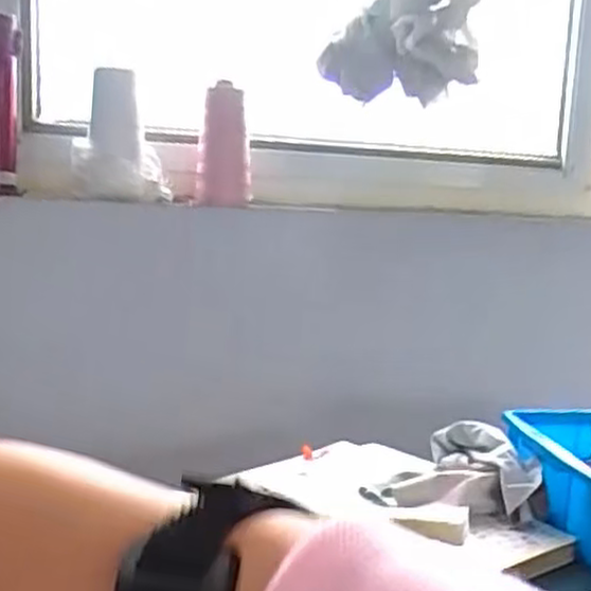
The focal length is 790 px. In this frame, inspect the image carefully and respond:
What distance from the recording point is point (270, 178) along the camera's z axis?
1185mm

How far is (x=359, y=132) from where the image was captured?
1202mm

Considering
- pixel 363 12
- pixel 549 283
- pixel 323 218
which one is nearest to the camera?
pixel 363 12

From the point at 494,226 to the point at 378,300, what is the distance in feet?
0.76

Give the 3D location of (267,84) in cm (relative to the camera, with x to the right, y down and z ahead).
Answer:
(-3.6, -27.4, 104.2)

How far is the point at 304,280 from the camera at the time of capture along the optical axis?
4.168 feet

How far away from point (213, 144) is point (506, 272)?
546 millimetres

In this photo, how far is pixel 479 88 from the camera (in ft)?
3.67

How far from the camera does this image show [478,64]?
1065 millimetres

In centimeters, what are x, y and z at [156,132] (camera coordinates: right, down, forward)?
(-18.5, -21.6, 107.1)

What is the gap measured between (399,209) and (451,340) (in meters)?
0.31

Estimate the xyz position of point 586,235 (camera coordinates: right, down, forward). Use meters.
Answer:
(0.475, -0.098, 1.277)

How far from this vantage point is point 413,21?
103.0cm

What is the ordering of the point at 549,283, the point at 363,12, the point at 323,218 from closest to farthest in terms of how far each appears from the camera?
the point at 363,12
the point at 323,218
the point at 549,283

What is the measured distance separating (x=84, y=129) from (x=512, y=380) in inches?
34.26

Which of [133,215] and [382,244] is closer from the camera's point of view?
[133,215]

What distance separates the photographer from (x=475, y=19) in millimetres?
1075

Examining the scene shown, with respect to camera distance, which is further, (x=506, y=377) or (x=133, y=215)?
(x=506, y=377)

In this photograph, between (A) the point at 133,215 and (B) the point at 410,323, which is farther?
(B) the point at 410,323

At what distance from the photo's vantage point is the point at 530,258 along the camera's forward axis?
4.286ft

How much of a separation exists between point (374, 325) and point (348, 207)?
27.1 cm

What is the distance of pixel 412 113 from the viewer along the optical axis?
3.720ft

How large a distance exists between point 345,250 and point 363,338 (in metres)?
0.22
